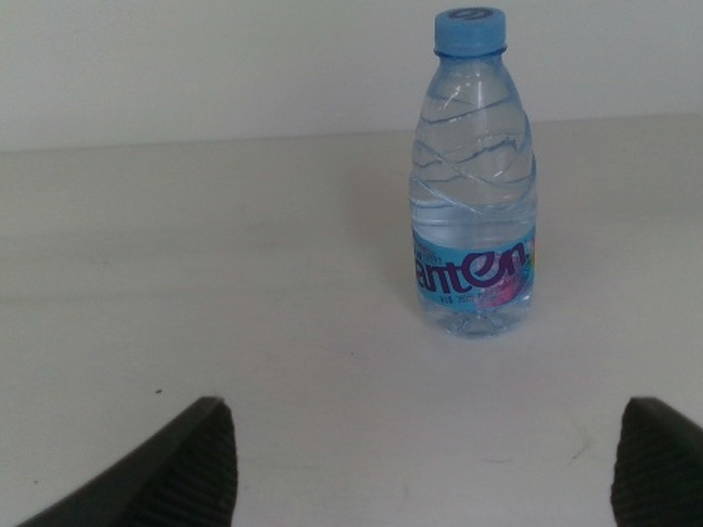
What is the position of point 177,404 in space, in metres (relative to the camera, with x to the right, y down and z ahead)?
(-0.089, 0.072, 0.354)

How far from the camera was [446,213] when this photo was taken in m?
0.324

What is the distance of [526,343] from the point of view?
14.21 inches

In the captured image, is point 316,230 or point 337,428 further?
point 316,230

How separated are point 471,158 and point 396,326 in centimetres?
12.0

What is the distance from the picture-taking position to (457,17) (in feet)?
0.944

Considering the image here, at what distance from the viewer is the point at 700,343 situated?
1.126ft

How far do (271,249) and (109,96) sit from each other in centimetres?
28.4

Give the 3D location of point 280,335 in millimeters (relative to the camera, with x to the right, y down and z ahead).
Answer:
(-41, 42, 391)

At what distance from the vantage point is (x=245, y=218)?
51.4 cm

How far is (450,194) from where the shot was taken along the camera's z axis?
0.318 meters

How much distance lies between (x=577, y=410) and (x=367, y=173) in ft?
0.980

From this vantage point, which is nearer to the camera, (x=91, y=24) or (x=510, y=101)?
(x=510, y=101)

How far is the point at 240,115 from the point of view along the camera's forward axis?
0.640 metres

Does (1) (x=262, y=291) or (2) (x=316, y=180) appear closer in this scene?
(1) (x=262, y=291)

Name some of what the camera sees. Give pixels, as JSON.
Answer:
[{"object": "water bottle", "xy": [471, 180]}]

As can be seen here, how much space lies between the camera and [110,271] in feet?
1.547

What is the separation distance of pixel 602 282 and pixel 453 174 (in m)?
0.144
